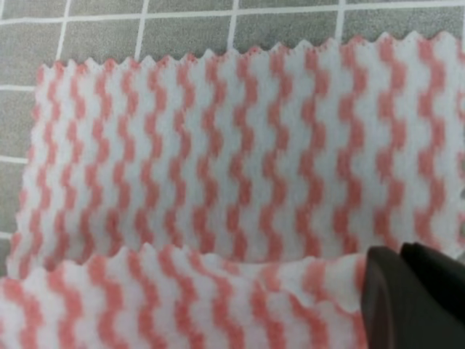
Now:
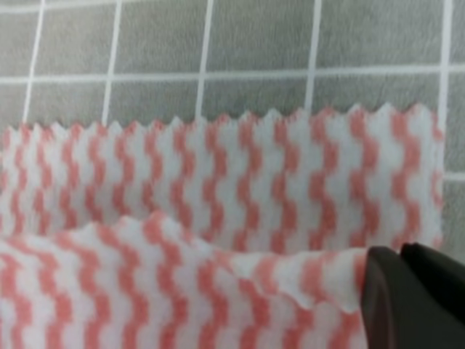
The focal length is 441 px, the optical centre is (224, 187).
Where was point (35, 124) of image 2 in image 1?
[70, 61]
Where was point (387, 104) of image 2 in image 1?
[414, 32]
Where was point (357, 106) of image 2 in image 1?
[386, 34]
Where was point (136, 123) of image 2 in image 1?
[168, 57]
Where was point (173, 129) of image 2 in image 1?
[205, 61]
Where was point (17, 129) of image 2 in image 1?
[50, 65]
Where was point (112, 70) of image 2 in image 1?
[147, 9]
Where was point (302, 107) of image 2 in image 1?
[333, 37]
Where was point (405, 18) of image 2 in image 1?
out of view
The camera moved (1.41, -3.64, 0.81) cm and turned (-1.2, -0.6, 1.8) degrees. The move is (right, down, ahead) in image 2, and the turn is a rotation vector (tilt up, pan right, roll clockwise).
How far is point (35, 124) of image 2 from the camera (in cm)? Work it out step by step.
Same point in image 1: (70, 61)
Lens distortion: small
With the camera's turn undone = (70, 61) rotated by (1.2, 0.6, -1.8) degrees = (70, 56)
Shift in y = 56 − 124 = -68 px
Pixels from centre = 56 − 187 = -131 px
Depth = (focal length × move down − pixels from centre × move ahead) / shift = (441 × (-3.64) − (-131) × 0.81) / (-68) = (-1605.24 − (-106.11)) / (-68) = -1499.13 / (-68) = 22.0 cm
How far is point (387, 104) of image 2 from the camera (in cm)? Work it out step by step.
Same point in image 1: (414, 32)
Lens distortion: small
With the camera's turn undone = (414, 32) rotated by (1.2, 0.6, -1.8) degrees = (416, 15)
Shift in y = 15 − 104 = -89 px
Pixels from centre = 15 − 187 = -172 px
Depth = (focal length × move down − pixels from centre × move ahead) / shift = (441 × (-3.64) − (-172) × 0.81) / (-89) = (-1605.24 − (-139.32)) / (-89) = -1465.92 / (-89) = 16.5 cm
